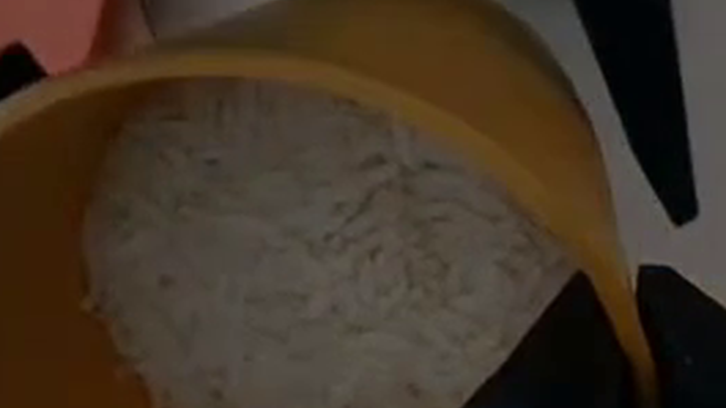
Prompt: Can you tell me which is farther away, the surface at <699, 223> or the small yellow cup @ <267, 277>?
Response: surface at <699, 223>

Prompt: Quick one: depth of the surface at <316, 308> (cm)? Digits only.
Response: 13.3

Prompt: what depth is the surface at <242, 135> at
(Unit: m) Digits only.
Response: 0.130

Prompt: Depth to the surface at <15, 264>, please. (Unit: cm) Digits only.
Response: 12.4

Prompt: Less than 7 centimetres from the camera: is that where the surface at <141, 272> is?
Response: no

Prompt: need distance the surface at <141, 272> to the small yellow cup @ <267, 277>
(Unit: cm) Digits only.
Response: 1.8

